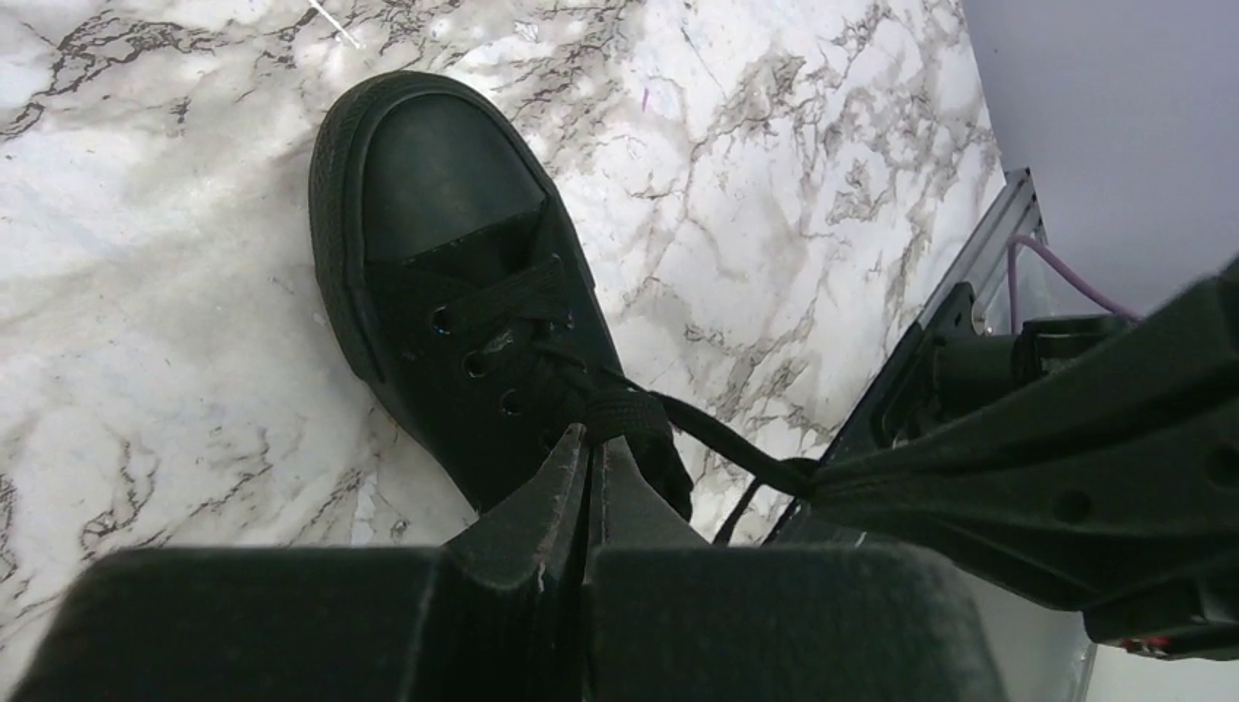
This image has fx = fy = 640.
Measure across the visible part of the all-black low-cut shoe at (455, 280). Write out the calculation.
Real span ≈ 8.3 cm
Edges: (338, 339), (570, 223)
Span in the image = √((570 − 338)² + (339 − 223)²) = 259 px
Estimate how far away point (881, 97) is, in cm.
45.7
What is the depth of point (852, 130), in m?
0.427
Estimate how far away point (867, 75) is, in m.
0.445
